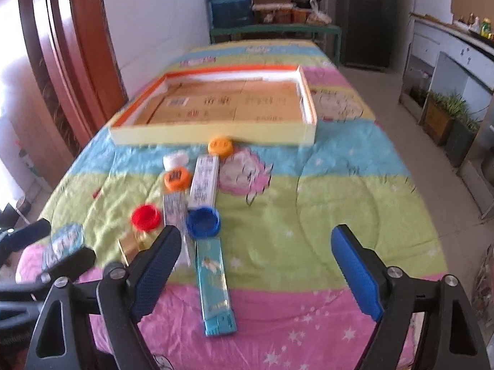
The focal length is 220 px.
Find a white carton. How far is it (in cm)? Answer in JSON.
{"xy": [205, 181], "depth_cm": 22.4}
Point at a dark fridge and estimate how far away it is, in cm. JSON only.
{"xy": [367, 6], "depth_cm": 158.9}
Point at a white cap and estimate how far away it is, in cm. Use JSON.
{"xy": [174, 160], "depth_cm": 24.1}
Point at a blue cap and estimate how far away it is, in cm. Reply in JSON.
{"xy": [202, 222], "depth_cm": 19.4}
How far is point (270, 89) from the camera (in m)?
0.396
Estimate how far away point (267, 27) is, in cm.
113.6
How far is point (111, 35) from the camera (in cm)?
33.9
